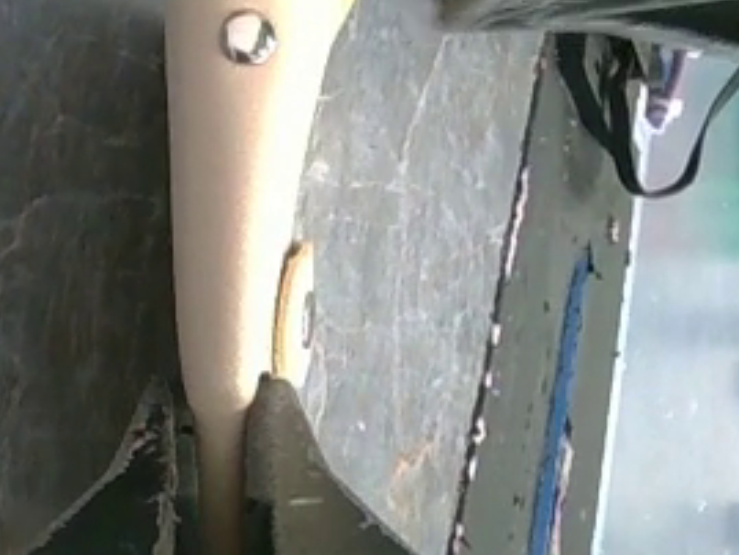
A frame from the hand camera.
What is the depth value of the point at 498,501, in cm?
I'd estimate 33.5 centimeters.
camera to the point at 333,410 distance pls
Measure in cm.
Approximately 24.6 centimeters.
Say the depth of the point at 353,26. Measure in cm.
I'd estimate 25.9 centimeters.
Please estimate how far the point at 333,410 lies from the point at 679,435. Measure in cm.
I'd say 35.7 centimeters.
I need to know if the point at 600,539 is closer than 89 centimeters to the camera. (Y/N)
Y
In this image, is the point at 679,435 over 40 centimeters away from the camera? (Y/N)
Y
